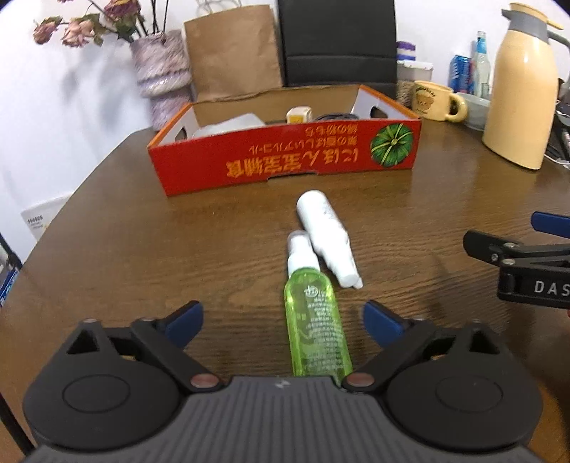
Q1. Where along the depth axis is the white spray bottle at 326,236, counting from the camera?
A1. 19.8 centimeters

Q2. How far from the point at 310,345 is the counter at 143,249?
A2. 19.9 centimeters

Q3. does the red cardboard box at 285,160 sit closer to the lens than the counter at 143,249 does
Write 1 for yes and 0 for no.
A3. 0

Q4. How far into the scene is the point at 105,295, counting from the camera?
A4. 20.2 centimeters

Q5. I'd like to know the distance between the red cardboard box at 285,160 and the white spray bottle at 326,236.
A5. 13.2 centimeters

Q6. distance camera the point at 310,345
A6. 12.5 centimeters

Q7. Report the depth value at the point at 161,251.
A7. 23.9 centimeters

